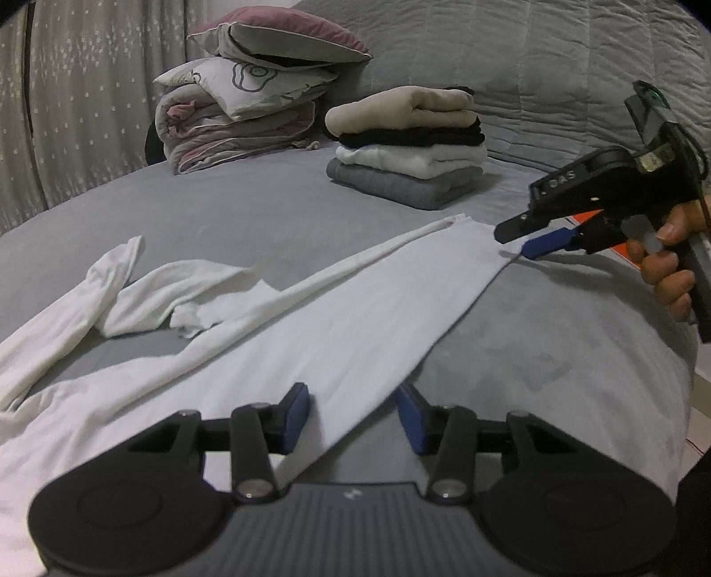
What's the difference between how far the point at (144, 101) is and how far the point at (241, 324) is from the camera? Tell me briefly.
The gap is 55.9 inches.
What distance is the point at (490, 467) from the camera at? Tell me briefly.
That's 4.5 inches.
Which of these is closer to the viewer: the point at (364, 71) or the point at (523, 465)? Tell me briefly.
The point at (523, 465).
Estimate the camera's range to the point at (276, 158). Tell me briefly.
30.1 inches from the camera.
The point at (241, 324) is how far from the point at (144, 101)? Tell me briefly.
My estimate is 92.0 inches.
How far does the point at (472, 46) lie from the point of view of this shot? Tell me briefly.
Estimated at 21.6 inches.
Compute the norm of the vector from the point at (276, 158) to the point at (472, 46). Tell me briefly.
That's roughly 21.3 inches.
Find the real distance, not the image one, between the point at (490, 467) and the point at (523, 465). Tell me briefly.
Straight line: 2.5 inches.
